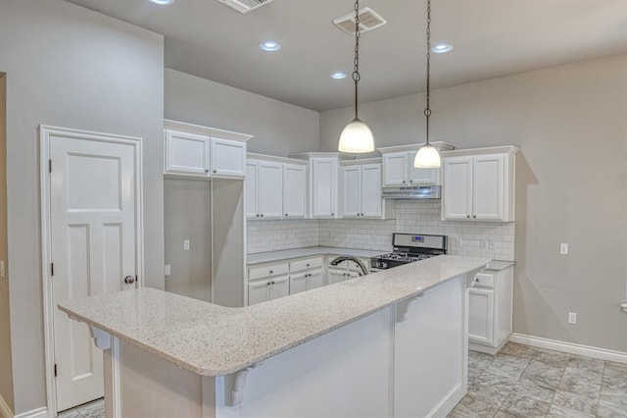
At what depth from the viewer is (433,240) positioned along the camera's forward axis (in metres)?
5.01

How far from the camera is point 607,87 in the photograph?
3.95m

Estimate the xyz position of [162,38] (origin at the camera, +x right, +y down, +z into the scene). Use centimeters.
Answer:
(-137, -154, 346)

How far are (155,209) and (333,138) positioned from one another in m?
3.48

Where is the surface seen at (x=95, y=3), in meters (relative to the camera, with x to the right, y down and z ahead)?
(-1.66, -1.57, 2.91)

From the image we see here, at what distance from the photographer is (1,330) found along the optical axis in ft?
9.52

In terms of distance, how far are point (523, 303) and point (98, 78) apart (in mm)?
4895

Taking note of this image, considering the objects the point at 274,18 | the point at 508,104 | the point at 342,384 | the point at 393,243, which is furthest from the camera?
the point at 393,243

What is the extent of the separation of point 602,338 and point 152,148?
4.88 meters

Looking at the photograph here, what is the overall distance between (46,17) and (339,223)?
433 cm

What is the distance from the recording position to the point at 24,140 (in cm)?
269

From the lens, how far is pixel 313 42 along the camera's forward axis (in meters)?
3.63

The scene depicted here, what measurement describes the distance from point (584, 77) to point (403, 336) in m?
3.63

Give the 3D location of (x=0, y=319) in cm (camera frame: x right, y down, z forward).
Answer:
(-239, 84, 292)

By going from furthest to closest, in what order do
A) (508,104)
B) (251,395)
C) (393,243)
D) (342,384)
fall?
(393,243) → (508,104) → (342,384) → (251,395)

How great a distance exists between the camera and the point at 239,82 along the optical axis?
15.9 ft

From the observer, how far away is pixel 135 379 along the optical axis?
1.77 meters

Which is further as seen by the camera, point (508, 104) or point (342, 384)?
point (508, 104)

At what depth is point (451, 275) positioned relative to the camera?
2561 mm

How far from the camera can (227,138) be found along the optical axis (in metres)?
4.21

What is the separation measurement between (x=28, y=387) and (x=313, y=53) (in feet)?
12.1

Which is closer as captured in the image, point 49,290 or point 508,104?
point 49,290

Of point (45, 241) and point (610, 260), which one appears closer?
point (45, 241)
